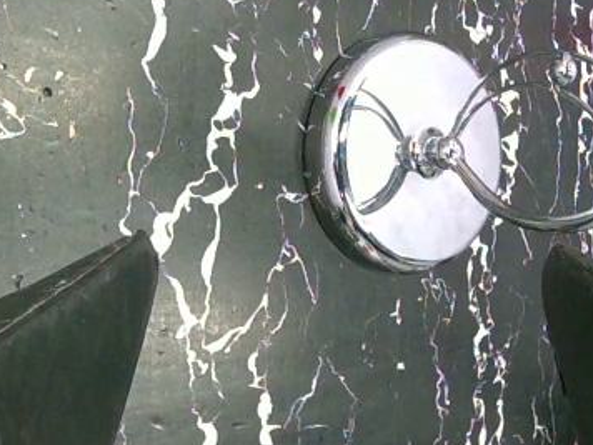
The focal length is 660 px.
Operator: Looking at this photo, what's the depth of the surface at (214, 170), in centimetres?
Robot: About 33.1 centimetres from the camera.
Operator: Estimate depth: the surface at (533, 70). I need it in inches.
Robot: The surface at (533, 70) sits about 18.3 inches away.
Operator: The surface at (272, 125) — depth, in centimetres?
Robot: About 34.7 centimetres.
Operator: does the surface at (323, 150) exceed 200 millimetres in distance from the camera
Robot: yes
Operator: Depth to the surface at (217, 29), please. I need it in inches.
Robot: That's 12.8 inches.
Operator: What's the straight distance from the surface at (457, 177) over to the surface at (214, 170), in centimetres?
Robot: The distance is about 15.3 centimetres.
